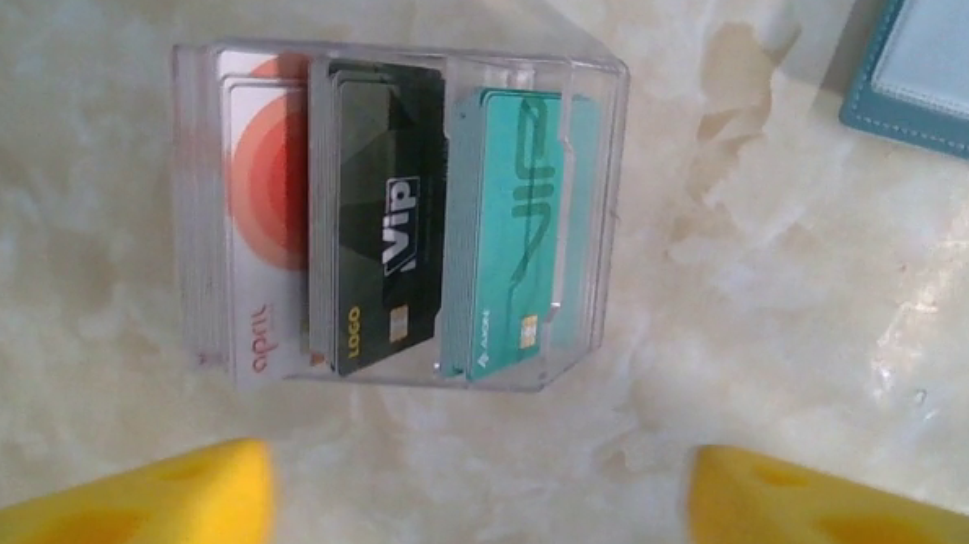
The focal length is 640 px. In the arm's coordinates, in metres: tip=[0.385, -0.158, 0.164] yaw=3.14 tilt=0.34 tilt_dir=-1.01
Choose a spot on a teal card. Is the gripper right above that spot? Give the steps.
Teal card: pixel (518, 228)
Where the gripper would land: (546, 290)
Offset right in the picture ≈ -0.008 m
Offset up in the picture ≈ 0.021 m
Picture right, in the arm's axes = (cos(yaw), sin(yaw)) = (cos(3.14), sin(3.14)) = (-1.000, 0.002)
Picture up, in the arm's axes = (-sin(yaw), cos(yaw)) = (-0.002, -1.000)
Move = offset right × picture right + offset up × picture up = -0.008 × (-1.000, 0.002) + 0.021 × (-0.002, -1.000) = (0.008, -0.021) m
Goal = tip + move = (0.385, -0.158) + (0.008, -0.021) = (0.393, -0.179) m
Distance to move = √(0.008² + (-0.021)²) = 0.022 m
Lined up (within 0.02 m)? 0.022 ≥ 0.02, so no
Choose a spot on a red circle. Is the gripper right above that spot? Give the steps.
Red circle: pixel (266, 228)
Where the gripper would land: (546, 290)
Offset right in the picture ≈ -0.075 m
Offset up in the picture ≈ 0.023 m
Picture right, in the arm's axes = (cos(yaw), sin(yaw)) = (cos(3.14), sin(3.14)) = (-1.000, 0.002)
Picture up, in the arm's axes = (-sin(yaw), cos(yaw)) = (-0.002, -1.000)
Move = offset right × picture right + offset up × picture up = -0.075 × (-1.000, 0.002) + 0.023 × (-0.002, -1.000) = (0.075, -0.023) m
Goal = tip + move = (0.385, -0.158) + (0.075, -0.023) = (0.460, -0.181) m
Distance to move = √(0.075² + (-0.023)²) = 0.078 m
Lined up (within 0.02 m)? 0.078 ≥ 0.02, so no
